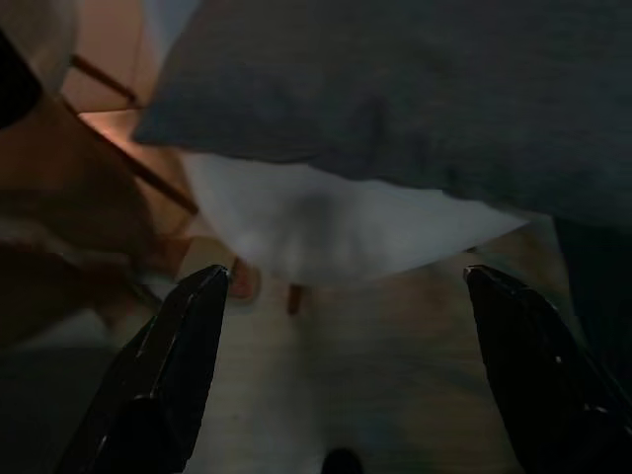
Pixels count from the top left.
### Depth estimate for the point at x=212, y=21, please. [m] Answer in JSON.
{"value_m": 0.307}

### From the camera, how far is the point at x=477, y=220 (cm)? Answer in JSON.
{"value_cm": 33.8}

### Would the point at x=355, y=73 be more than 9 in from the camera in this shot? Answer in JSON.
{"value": true}

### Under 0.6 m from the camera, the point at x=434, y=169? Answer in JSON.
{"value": true}

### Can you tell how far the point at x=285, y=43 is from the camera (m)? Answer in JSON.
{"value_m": 0.290}

